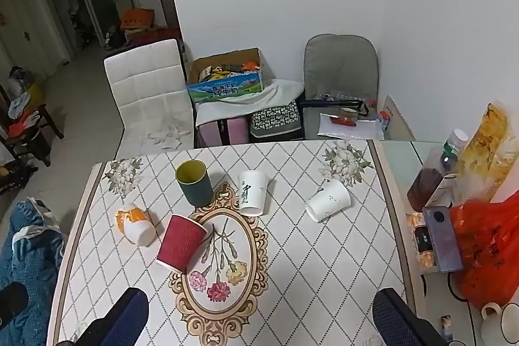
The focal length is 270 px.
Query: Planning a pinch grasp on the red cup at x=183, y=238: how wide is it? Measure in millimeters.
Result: 80 millimeters
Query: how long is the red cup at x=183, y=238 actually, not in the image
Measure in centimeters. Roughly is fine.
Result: 12 centimeters
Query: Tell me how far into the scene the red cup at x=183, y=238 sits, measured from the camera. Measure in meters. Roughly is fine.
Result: 0.58 meters
